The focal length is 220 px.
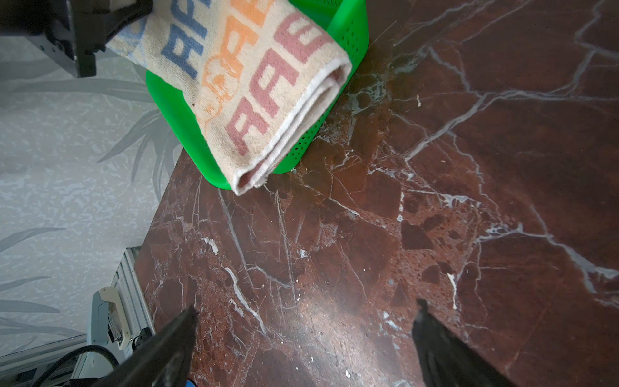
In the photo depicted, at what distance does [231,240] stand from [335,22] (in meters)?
0.30

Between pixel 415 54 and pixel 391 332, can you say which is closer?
pixel 391 332

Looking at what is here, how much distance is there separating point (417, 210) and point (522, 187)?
0.248ft

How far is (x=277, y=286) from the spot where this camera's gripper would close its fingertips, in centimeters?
20.8

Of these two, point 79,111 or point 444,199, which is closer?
point 444,199

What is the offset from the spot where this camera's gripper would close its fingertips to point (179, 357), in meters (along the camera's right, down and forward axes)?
(-0.045, 0.007, -0.013)

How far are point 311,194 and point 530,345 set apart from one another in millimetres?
221

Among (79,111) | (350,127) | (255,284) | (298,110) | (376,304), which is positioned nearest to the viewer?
(298,110)

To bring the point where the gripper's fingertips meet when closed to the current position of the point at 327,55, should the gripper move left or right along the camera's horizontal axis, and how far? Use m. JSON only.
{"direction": "right", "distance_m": 0.019}

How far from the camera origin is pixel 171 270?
0.44m

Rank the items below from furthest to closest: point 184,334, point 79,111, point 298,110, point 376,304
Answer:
point 79,111 > point 376,304 > point 298,110 > point 184,334

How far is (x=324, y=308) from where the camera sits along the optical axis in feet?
0.82

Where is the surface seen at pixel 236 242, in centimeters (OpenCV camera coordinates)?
(-10.3, 7.0, 34.4)

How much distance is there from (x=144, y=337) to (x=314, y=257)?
0.43 metres

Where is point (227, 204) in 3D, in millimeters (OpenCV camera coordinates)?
(-125, 16, 368)

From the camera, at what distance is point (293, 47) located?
0.16m

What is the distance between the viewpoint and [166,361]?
0.241 feet

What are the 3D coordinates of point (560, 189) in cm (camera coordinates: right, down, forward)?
(19.0, -0.4, 16.0)

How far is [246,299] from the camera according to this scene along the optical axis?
0.32 m

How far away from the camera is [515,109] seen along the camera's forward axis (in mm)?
179

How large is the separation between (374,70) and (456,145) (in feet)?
0.40

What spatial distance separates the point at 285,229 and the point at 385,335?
0.16 m

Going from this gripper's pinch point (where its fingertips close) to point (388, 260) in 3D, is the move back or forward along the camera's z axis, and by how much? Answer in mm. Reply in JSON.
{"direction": "forward", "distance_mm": 123}

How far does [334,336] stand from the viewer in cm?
23.9

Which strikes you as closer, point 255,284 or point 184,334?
point 184,334

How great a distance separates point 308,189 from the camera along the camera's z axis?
28.2 cm

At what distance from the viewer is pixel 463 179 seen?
0.19 m
